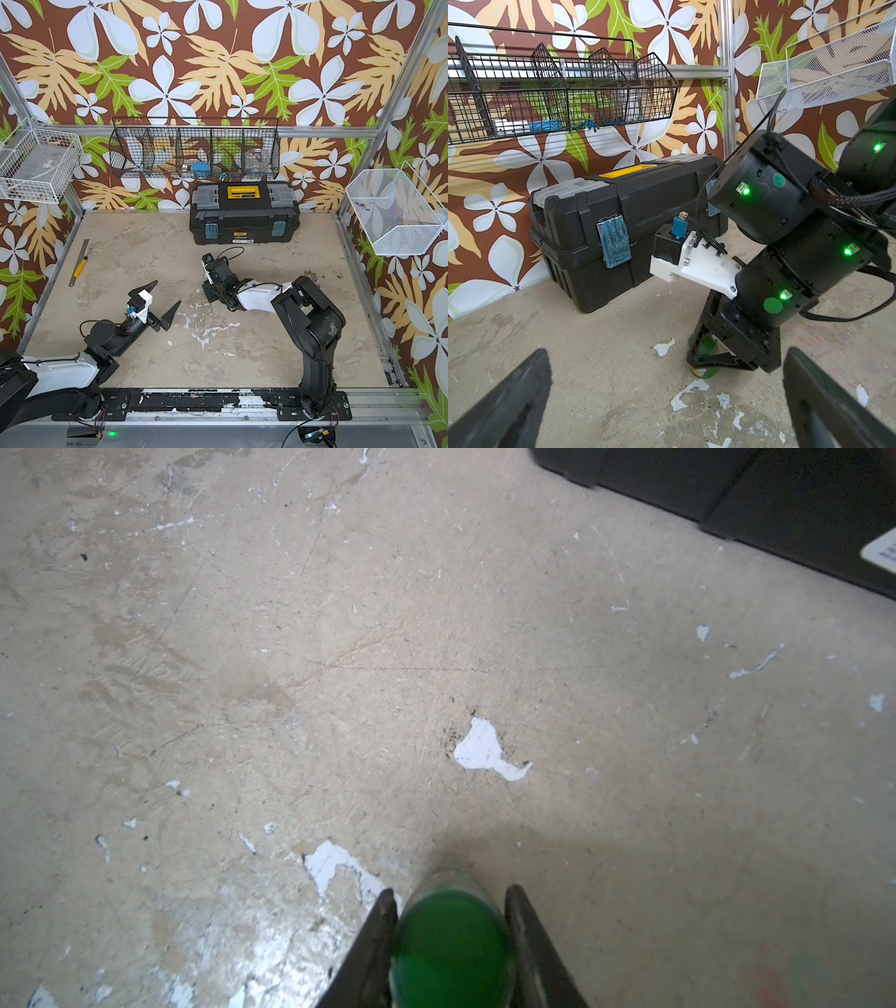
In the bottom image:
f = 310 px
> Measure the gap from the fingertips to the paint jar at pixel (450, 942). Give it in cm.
around 1.8 centimeters
